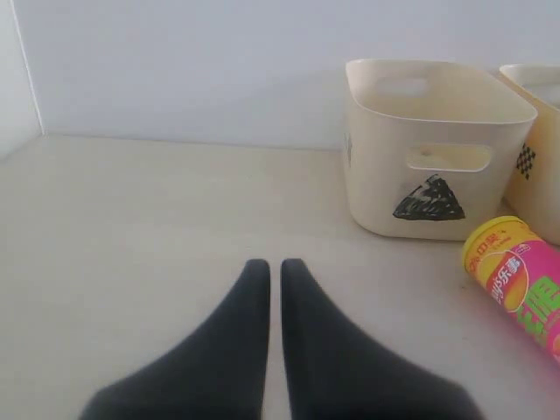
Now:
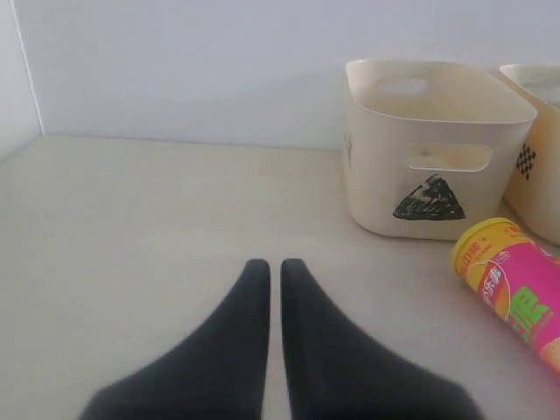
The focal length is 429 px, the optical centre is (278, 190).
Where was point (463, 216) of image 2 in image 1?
[463, 216]
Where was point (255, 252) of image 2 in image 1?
[255, 252]
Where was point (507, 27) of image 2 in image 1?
[506, 27]
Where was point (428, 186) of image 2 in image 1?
[428, 186]
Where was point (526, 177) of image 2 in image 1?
[526, 176]
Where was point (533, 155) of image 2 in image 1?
[533, 155]
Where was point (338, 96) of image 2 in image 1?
[338, 96]
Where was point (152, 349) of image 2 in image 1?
[153, 349]
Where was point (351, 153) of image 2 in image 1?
[351, 153]
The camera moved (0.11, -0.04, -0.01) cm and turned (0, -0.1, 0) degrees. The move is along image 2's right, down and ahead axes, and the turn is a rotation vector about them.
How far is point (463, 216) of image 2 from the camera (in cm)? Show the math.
Match in image 1: (463, 216)
Lens distortion: small
With the camera's turn undone = (463, 216) rotated by (0, 0.1, 0) degrees = (464, 216)
Shift in x = 464 - 463 = 1 px, too small to triangulate
Depth by eye: about 46.3 cm
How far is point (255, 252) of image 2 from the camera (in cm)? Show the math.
Match in image 1: (255, 252)
Lens distortion: small
With the camera's turn undone = (255, 252) rotated by (0, 0.1, 0) degrees = (256, 252)
Shift in x = 256 - 255 = 1 px, too small to triangulate
Depth by eye: about 46.1 cm
